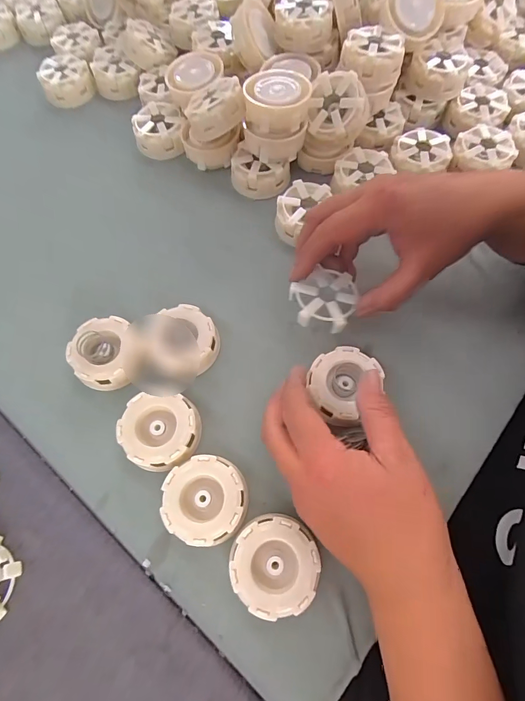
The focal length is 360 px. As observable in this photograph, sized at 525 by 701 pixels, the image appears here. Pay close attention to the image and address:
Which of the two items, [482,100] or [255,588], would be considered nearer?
[255,588]

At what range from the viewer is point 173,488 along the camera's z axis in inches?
10.04

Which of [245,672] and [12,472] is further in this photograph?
[12,472]

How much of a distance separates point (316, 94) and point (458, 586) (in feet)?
1.396

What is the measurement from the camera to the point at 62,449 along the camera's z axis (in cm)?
27.9

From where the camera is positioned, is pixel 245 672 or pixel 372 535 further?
pixel 245 672

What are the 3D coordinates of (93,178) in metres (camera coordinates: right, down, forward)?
(-0.191, -0.192, 0.410)

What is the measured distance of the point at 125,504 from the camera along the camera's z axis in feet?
0.885

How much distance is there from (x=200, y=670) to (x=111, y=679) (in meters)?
0.056

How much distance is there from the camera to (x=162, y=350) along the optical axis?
302mm

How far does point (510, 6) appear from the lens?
413 mm

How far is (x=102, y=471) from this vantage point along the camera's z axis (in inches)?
10.89

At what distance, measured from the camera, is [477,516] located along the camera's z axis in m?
0.285

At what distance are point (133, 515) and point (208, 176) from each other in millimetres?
349

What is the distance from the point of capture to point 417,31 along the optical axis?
0.373 m

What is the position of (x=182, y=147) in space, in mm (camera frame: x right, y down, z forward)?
(-88, -220, 400)

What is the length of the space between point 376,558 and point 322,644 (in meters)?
0.090

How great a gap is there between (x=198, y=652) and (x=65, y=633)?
90mm

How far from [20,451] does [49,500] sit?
0.160 feet

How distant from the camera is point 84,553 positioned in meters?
0.251

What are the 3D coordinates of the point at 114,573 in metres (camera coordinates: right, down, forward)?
(-0.106, 0.160, 0.247)

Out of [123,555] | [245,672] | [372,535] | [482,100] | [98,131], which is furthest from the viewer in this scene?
[98,131]

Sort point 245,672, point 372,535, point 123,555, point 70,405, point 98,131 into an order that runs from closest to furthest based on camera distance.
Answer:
point 372,535 < point 245,672 < point 123,555 < point 70,405 < point 98,131
